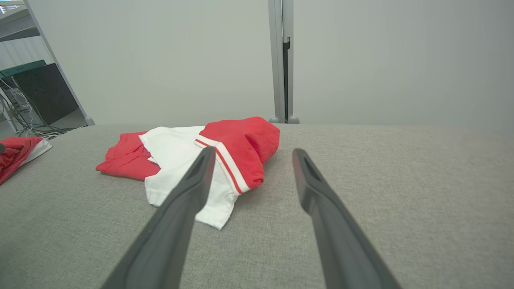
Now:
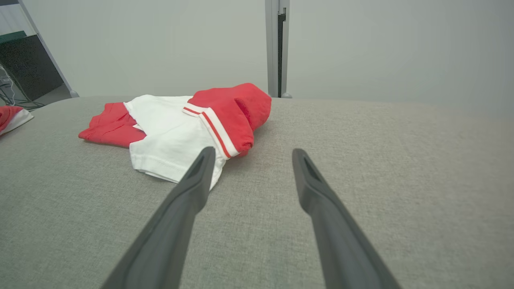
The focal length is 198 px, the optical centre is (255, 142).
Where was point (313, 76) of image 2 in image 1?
[318, 98]
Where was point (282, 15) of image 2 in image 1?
[287, 43]
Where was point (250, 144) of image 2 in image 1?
[261, 180]
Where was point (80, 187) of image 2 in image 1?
[97, 222]
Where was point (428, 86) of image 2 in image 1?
[435, 106]
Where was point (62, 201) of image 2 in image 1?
[80, 236]
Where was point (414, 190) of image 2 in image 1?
[427, 224]
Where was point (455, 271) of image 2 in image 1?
out of view
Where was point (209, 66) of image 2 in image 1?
[217, 92]
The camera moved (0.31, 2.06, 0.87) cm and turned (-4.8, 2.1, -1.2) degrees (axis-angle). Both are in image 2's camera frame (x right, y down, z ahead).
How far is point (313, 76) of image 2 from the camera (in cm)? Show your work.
Match in image 1: (318, 98)
Lens distortion: small
Without the rotation = (318, 98) rotated by (4.8, -2.1, 1.2) degrees = (312, 82)
Parallax in y = 82 - 76 = 6 px, too small to triangulate
Depth ≈ 64.8 cm
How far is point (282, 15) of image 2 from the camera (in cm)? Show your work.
Match in image 1: (287, 43)
Lens distortion: small
Without the rotation = (287, 43) rotated by (4.8, -2.1, 1.2) degrees = (283, 23)
Parallax in y = 23 - 15 = 8 px, too small to triangulate
Depth ≈ 57.0 cm
